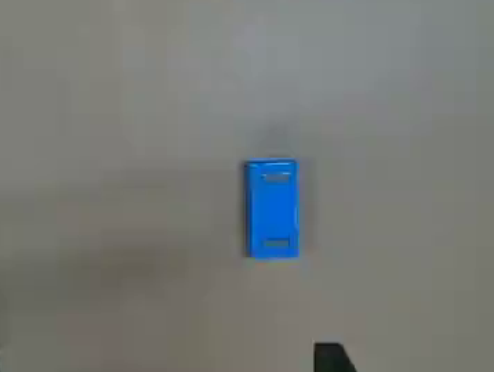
[request] Lateral shift needed to align the end effector with the blue eraser? Report lengths in m.
[reply] right 0.093m
[request] How far forward of the tool tip is the blue eraser, along the tool axis? Report lengths in m.
[reply] about 0.427m
